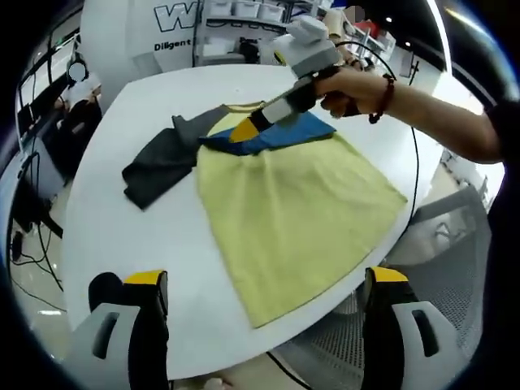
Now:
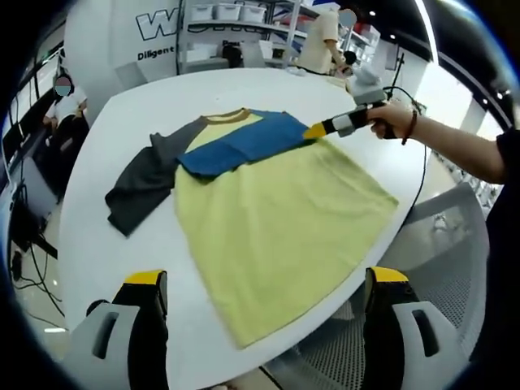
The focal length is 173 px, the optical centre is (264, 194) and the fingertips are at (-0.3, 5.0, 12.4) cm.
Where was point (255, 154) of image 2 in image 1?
[276, 142]
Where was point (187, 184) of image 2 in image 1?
[210, 163]
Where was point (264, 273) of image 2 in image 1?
[283, 252]
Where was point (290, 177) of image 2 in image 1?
[308, 166]
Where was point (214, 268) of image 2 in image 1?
[234, 244]
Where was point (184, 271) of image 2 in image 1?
[202, 247]
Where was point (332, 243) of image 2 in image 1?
[347, 229]
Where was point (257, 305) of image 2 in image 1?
[276, 283]
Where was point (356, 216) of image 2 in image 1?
[368, 207]
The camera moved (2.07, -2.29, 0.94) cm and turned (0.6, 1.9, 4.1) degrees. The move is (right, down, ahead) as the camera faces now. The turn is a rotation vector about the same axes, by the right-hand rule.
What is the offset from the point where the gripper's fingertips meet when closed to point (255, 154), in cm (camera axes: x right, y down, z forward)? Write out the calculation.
In image 1: (276, 142)
Lens distortion: small
Corrected for the turn = (276, 142) rotated by (-0.6, -1.9, -4.1) degrees = (267, 144)
Shift in x = 267 − 255 = 12 px
Pixels from centre = 267 − 264 = 3 px
Depth = (focal length × move right − pixels from centre × move ahead) ÷ shift = (173 × 2.07 − 3 × 0.94) ÷ 12 = (358.11 − 2.82) ÷ 12 = 355.29 ÷ 12 = 29.6 cm
Right of the camera ≈ -1.5 cm
Down from the camera ≈ -7.0 cm
From the fingertips = (right, down, depth) − fingertips = (-1.5, -7.0, 29.6) − (-0.3, 5.0, 12.4) = (-1.2, -12.0, 17.2) cm
Between the fingers? no
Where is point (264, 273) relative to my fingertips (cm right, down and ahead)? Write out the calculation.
In image 1: (283, 252)
Lens distortion: too large to triangulate
Depth ≈ 18.4 cm
Right of the camera ≈ 0.0 cm
Down from the camera ≈ 9.0 cm
From the fingertips = (right, down, depth) − fingertips = (0.0, 9.0, 18.4) − (-0.3, 5.0, 12.4) = (0.3, 4.0, 6.0) cm
Between the fingers? no
